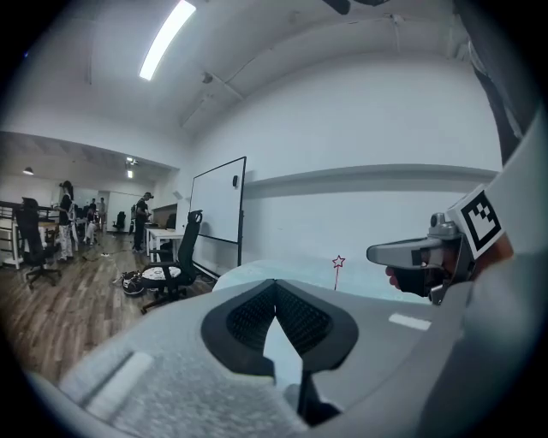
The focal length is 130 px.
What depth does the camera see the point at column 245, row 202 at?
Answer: 164.3cm.
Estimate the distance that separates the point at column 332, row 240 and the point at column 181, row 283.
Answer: 153.9cm.
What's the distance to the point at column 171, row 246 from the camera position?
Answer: 245.7cm.
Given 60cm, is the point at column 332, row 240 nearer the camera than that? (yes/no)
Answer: No.
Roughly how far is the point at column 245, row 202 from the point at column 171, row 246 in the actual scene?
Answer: 229.2cm.
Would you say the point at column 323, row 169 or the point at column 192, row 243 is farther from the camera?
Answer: The point at column 192, row 243.
